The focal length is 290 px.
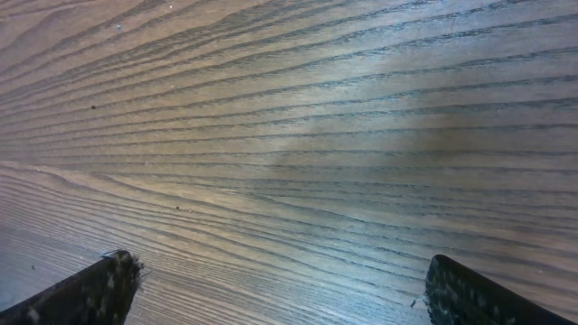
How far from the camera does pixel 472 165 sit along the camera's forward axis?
13.0 centimetres

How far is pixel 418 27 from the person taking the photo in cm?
12.6

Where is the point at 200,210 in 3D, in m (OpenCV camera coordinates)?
(-0.058, 0.034, 0.199)

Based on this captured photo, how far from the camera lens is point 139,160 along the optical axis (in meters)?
0.210

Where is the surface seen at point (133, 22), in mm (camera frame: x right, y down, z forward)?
(-97, -88, 184)

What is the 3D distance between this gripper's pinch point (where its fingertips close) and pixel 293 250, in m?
0.085

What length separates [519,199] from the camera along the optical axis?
12.6cm

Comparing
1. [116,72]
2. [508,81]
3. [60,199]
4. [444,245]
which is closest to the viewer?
[508,81]

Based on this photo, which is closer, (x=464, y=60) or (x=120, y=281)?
(x=120, y=281)

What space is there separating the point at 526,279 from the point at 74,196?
1.039 feet

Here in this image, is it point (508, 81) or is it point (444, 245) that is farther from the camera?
point (444, 245)

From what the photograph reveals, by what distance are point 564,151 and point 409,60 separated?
0.071 meters

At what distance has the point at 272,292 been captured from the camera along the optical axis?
0.191 metres

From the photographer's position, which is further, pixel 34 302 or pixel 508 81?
pixel 508 81

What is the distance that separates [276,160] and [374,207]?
0.193ft

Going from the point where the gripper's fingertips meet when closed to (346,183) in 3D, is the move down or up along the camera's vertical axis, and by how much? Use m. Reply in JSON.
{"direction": "up", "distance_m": 0.023}

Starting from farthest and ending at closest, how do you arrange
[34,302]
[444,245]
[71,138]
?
[71,138] → [444,245] → [34,302]

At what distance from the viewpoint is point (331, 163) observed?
0.155 m

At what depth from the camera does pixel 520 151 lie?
122 mm

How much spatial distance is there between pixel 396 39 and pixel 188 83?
119mm

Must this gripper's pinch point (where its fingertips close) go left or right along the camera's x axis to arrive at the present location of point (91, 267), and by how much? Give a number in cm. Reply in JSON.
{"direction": "left", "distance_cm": 5.2}

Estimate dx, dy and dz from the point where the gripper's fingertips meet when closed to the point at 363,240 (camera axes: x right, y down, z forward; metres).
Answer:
(0.042, 0.008, 0.064)

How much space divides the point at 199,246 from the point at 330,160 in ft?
0.383

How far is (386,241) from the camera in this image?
15.4cm

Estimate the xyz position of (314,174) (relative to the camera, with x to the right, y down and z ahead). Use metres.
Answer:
(0.015, 0.007, 0.161)

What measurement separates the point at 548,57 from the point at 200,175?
0.183 m

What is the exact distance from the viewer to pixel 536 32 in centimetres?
11.2
